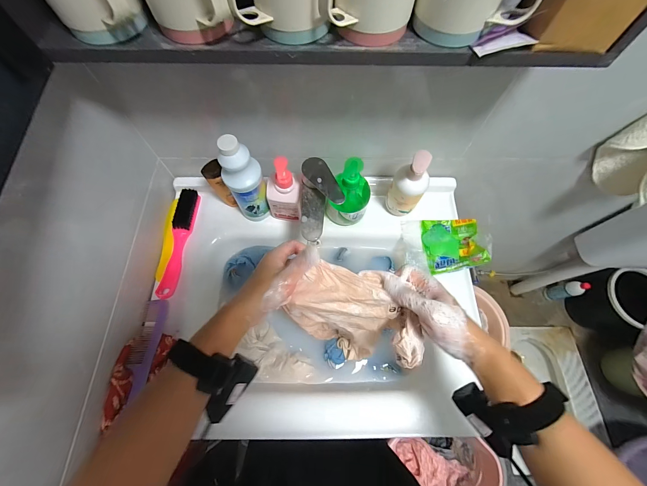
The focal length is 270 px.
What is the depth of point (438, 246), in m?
0.524
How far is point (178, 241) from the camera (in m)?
0.511
